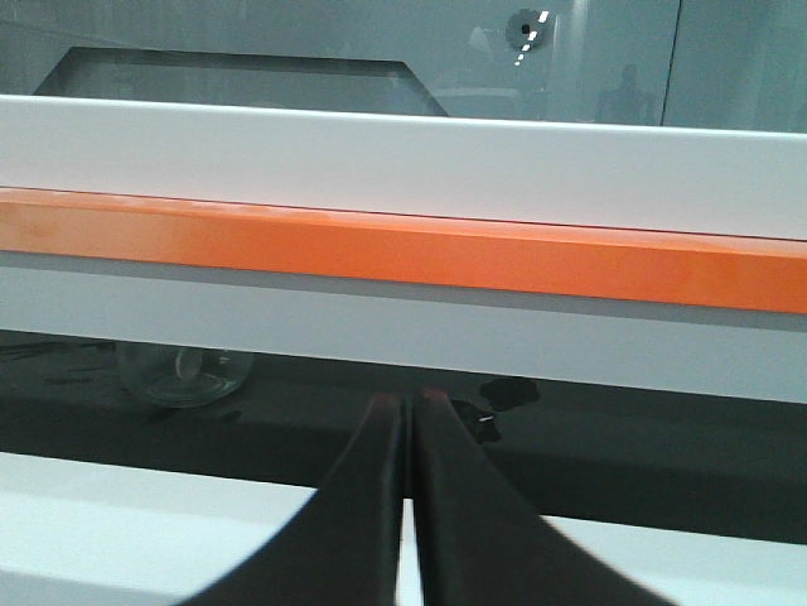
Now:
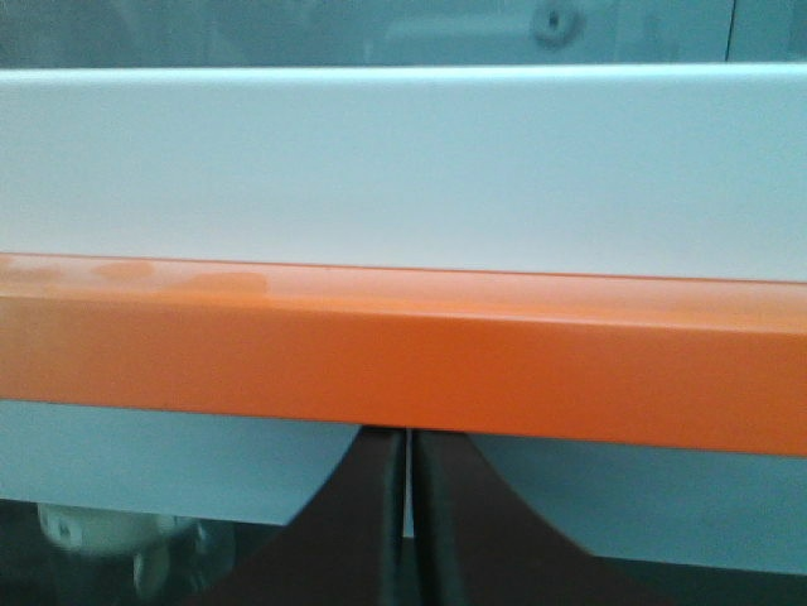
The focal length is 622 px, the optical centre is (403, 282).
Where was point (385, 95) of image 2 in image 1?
[393, 117]
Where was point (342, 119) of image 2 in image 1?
[373, 127]
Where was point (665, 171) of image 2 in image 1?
[525, 161]
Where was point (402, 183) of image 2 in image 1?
[400, 159]
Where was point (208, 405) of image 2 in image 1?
[306, 255]
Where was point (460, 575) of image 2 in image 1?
on the gripper
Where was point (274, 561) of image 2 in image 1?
on the gripper
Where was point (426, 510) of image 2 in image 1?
on the gripper
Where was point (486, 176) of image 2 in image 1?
[439, 157]
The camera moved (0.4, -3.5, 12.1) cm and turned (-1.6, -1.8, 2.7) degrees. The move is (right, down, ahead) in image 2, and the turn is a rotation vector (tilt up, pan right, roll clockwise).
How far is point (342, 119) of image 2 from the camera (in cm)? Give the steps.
In image 1: (373, 127)
Lens distortion: small
Corrected for the turn = (373, 127) rotated by (1.6, 1.8, -2.7) degrees = (385, 110)
Disparity in x = 385 − 342 = 43 px
Pixels from centre = 385 − 403 = -18 px
Depth = (focal length × move right − pixels from centre × move ahead) ÷ disparity = (622 × 0.4 − (-18) × 12.1) ÷ 43 = (248.8 − (-217.8)) ÷ 43 = 466.6 ÷ 43 = 10.9 cm
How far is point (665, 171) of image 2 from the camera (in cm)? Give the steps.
In image 1: (525, 161)
Lens distortion: small
Corrected for the turn = (525, 161) rotated by (1.6, 1.8, -2.7) degrees = (540, 136)
Disparity in x = 540 − 665 = -125 px
Pixels from centre = 540 − 403 = 137 px
Depth = (focal length × move right − pixels from centre × move ahead) ÷ disparity = (622 × 0.4 − 137 × 12.1) ÷ (-125) = (248.8 − 1657.7) ÷ (-125) = -1408.9 ÷ (-125) = 11.3 cm
